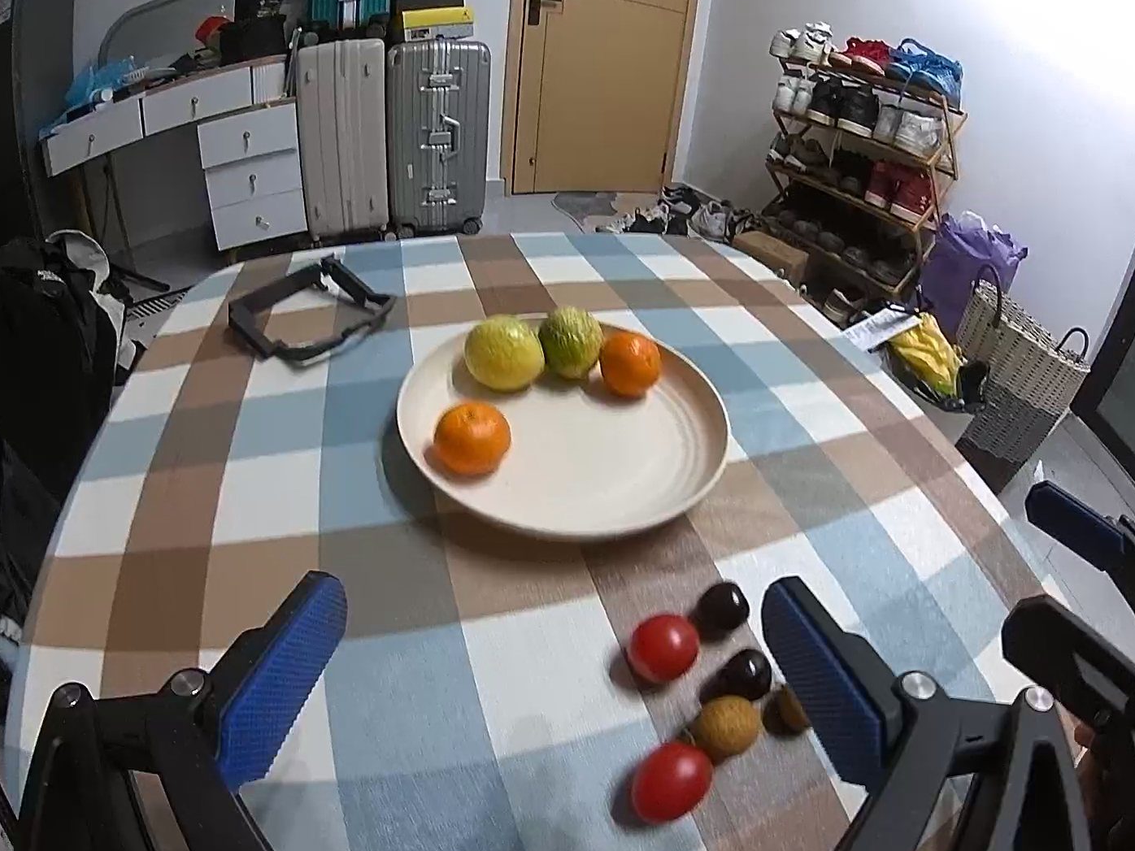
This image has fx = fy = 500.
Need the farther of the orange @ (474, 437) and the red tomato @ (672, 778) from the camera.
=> The orange
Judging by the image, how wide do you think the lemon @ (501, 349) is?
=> Approximately 4.8 centimetres
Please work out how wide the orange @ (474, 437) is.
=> Approximately 3.9 centimetres
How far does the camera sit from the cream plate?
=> Approximately 29.0 centimetres
